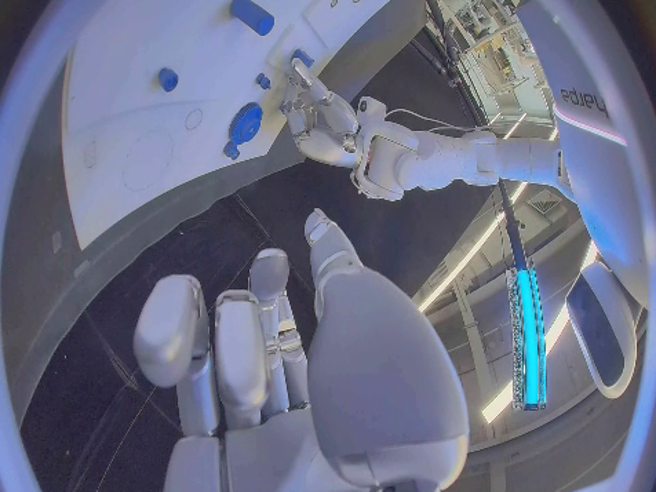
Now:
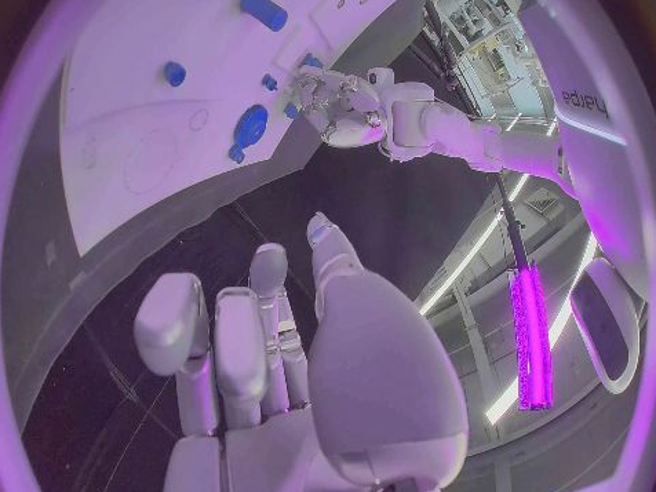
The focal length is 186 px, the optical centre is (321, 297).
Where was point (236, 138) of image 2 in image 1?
[231, 135]
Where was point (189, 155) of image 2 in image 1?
[186, 152]
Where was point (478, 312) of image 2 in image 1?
[478, 310]
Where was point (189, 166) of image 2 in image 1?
[186, 162]
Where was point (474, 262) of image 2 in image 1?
[475, 260]
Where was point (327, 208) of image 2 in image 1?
[326, 201]
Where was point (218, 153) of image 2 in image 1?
[214, 150]
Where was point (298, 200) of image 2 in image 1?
[298, 193]
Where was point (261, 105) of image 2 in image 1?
[255, 103]
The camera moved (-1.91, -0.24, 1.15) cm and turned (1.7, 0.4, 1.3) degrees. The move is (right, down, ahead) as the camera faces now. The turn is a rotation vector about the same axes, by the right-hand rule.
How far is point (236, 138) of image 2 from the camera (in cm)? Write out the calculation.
Same point in image 1: (231, 135)
Lens distortion: too large to triangulate
Depth ~ 20.9 cm
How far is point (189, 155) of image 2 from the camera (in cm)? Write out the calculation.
Same point in image 1: (186, 152)
Lens distortion: too large to triangulate
Depth ~ 16.3 cm
